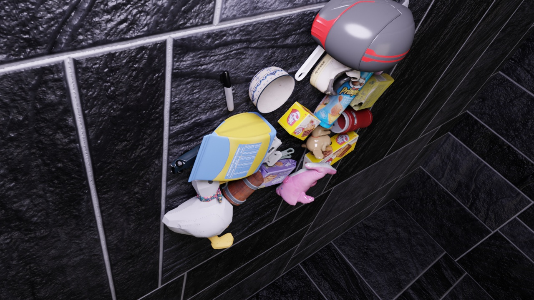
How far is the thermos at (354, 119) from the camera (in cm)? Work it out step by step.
Edge pixels: (330, 128), (372, 117)
Physical span across the line of sight ≈ 15.7 cm
Apparent span = √((372 − 330)² + (128 − 117)²) = 43 px
Focal length ≈ 380 px
Distance = focal length × physical span / apparent span = 380 × 15.7 / 43 = 138.7 cm
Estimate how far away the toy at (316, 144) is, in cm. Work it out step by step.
Edge pixels: (330, 131), (312, 153)
Physical span across the line of sight ≈ 9.8 cm
Apparent span = √((330 − 312)² + (153 − 131)²) = 28 px
Distance = focal length × physical span / apparent span = 380 × 9.8 / 28 = 133.0 cm
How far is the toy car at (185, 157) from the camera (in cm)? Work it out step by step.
Edge pixels: (170, 165), (200, 147)
Physical span across the line of sight ≈ 8.6 cm
Apparent span = √((200 − 170)² + (165 − 147)²) = 35 px
Distance = focal length × physical span / apparent span = 380 × 8.6 / 35 = 93.4 cm
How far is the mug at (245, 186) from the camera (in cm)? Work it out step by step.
Edge pixels: (225, 198), (264, 178)
Physical span across the line of sight ≈ 13.3 cm
Apparent span = √((264 − 225)² + (198 − 178)²) = 44 px
Distance = focal length × physical span / apparent span = 380 × 13.3 / 44 = 114.9 cm
